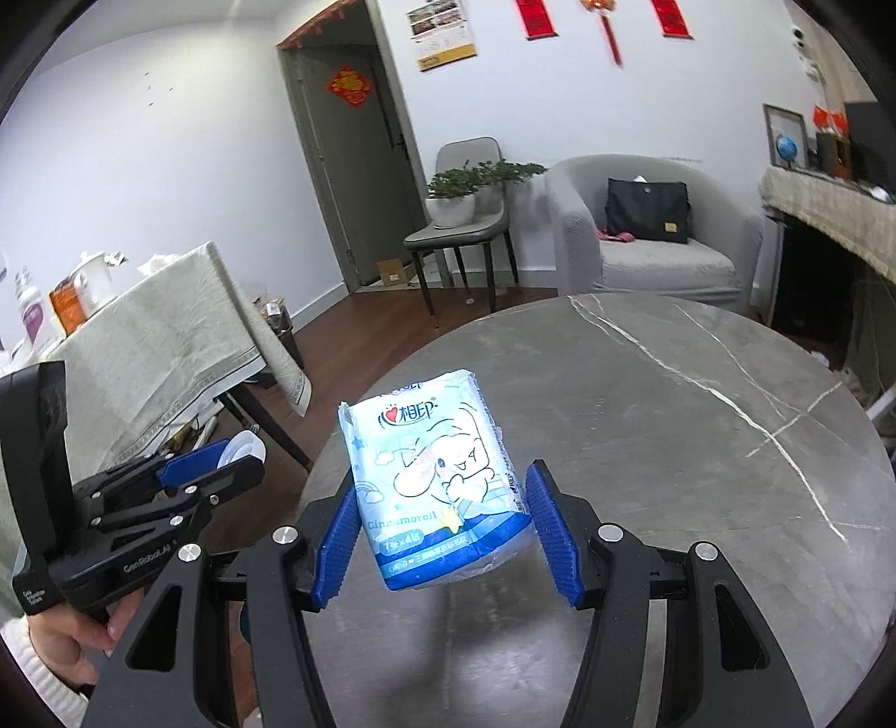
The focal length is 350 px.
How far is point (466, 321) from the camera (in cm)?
157.9
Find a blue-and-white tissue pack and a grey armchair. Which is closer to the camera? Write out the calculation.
Blue-and-white tissue pack: at (437, 486), depth ≈ 10.5 cm
Grey armchair: at (714, 269), depth ≈ 77.7 cm
Compare the depths: 10.5 < 77.7
Answer: blue-and-white tissue pack
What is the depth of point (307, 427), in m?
1.188
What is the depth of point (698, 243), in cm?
91.6
